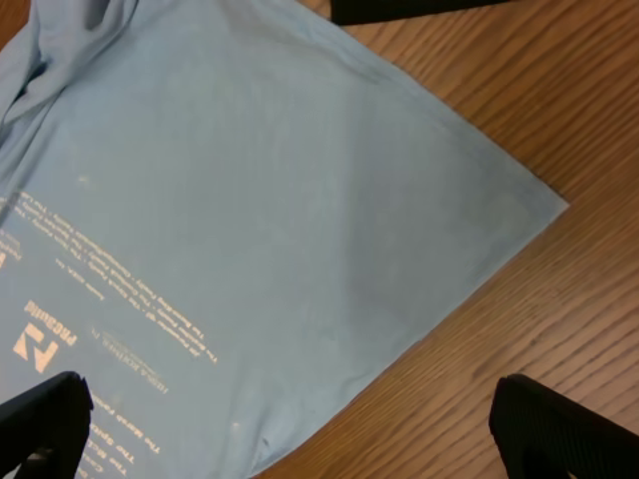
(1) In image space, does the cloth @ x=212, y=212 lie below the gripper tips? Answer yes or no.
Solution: no
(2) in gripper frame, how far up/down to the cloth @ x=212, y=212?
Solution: down 1.9 inches
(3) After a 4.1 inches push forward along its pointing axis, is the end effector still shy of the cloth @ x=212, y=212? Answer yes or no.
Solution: yes
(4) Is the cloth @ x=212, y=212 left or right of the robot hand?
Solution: left
